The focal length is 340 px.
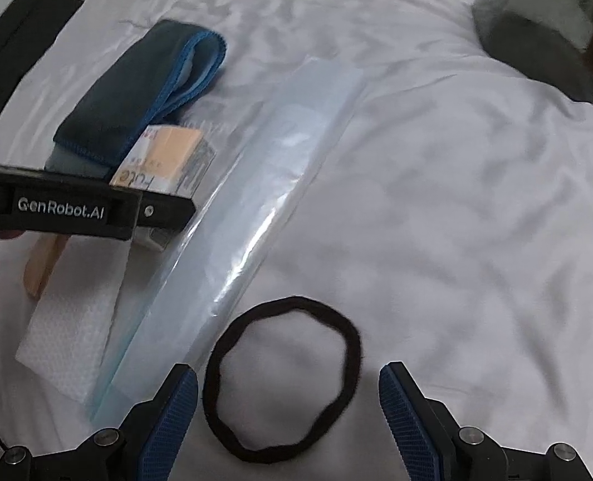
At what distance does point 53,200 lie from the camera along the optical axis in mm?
107

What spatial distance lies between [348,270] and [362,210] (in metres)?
0.031

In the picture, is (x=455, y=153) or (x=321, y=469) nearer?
(x=321, y=469)

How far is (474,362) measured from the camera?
0.399 feet

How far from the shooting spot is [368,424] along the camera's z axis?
12.1cm

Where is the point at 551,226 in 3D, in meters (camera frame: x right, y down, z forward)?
(0.124, -0.011, 0.138)

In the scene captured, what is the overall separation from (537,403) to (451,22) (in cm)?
27.0

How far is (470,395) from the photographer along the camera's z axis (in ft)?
0.382

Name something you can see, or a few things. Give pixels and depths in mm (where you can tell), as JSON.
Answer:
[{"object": "white cloth", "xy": [72, 328], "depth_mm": 159}, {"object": "black hair band", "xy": [284, 378]}, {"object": "towel", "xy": [139, 95], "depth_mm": 191}]

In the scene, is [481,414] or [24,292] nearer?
[481,414]

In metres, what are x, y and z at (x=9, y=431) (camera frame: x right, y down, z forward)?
(-0.191, 0.120, 0.146)

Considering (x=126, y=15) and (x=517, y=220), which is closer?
(x=517, y=220)

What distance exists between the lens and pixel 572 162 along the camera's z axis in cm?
15.0

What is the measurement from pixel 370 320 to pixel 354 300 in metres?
0.011

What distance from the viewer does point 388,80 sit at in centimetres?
20.1

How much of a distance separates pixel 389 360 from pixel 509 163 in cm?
12.1

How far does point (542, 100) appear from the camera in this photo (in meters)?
0.174

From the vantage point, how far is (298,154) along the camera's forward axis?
179 mm
